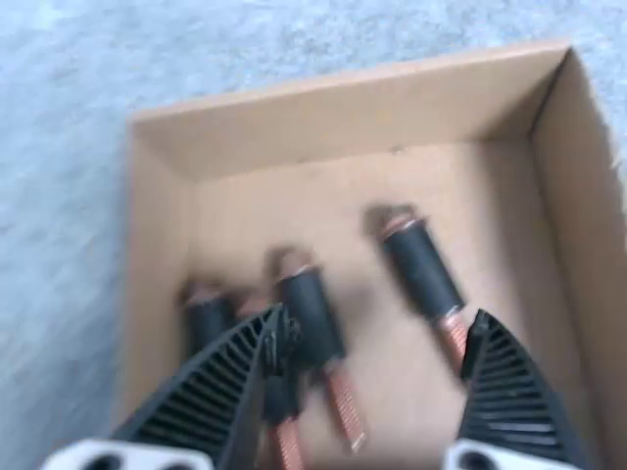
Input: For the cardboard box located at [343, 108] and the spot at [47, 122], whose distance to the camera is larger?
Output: The spot at [47, 122] is the farther one.
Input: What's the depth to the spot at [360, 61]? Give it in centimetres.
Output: It's 20.9 centimetres away.
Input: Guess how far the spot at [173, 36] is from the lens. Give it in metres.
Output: Roughly 0.231 metres.
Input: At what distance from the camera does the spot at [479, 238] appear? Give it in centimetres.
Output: 17.5 centimetres from the camera.
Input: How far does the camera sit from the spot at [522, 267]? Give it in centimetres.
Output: It's 16.9 centimetres away.
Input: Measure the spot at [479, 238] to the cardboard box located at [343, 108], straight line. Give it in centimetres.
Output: Estimated: 7.4 centimetres.
